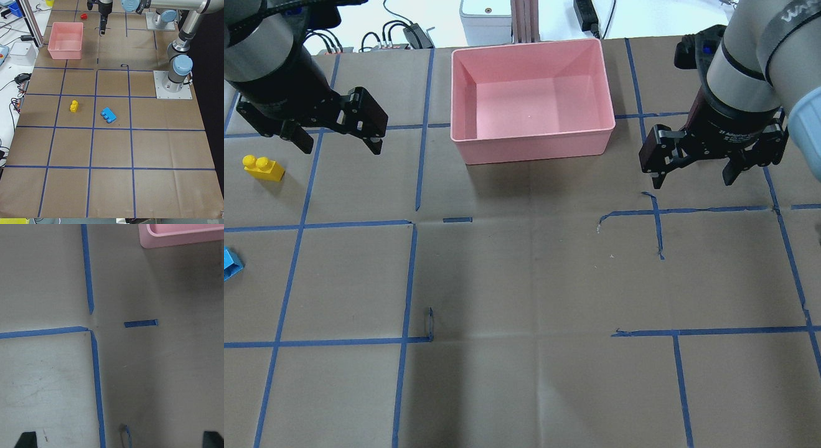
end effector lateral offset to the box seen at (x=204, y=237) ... right by 0.149 meters
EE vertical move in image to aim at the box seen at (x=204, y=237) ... up
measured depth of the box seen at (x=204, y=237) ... 0.419 meters
